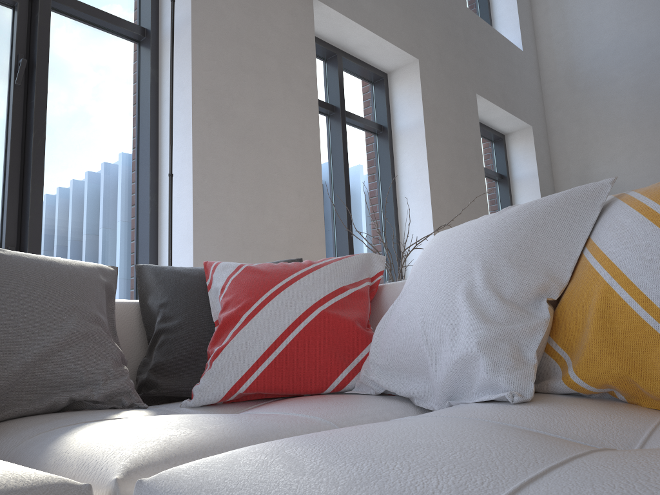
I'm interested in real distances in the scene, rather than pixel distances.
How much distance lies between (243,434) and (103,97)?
2869 millimetres

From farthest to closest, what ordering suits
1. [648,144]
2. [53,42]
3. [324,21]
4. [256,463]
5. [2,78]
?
[648,144] > [324,21] > [53,42] > [2,78] > [256,463]

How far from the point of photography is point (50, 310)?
1.27 meters

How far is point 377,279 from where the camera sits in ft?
5.27

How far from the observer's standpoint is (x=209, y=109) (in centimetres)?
317

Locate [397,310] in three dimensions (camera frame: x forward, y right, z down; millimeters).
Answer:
(1236, 147, 136)

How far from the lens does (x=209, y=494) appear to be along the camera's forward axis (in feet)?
1.85

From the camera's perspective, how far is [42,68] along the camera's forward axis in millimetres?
2871

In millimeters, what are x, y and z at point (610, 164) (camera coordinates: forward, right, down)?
(6418, 3144, -930)

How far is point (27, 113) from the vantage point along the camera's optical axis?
287 centimetres

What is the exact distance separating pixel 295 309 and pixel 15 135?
2.15 meters

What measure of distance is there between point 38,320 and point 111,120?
2271mm

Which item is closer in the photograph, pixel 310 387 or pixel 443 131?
pixel 310 387

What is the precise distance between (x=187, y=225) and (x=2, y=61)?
3.98 feet

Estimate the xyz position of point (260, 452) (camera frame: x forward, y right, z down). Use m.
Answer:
(0.62, -0.08, 0.22)

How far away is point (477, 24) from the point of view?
596 centimetres

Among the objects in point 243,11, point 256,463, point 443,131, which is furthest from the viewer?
point 443,131

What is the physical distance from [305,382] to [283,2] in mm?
3130

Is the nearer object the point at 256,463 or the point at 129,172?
the point at 256,463

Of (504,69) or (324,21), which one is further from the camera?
(504,69)

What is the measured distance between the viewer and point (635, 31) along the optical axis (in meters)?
6.37

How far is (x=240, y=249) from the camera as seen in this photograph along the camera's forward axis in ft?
10.4

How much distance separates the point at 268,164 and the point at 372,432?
2897 millimetres
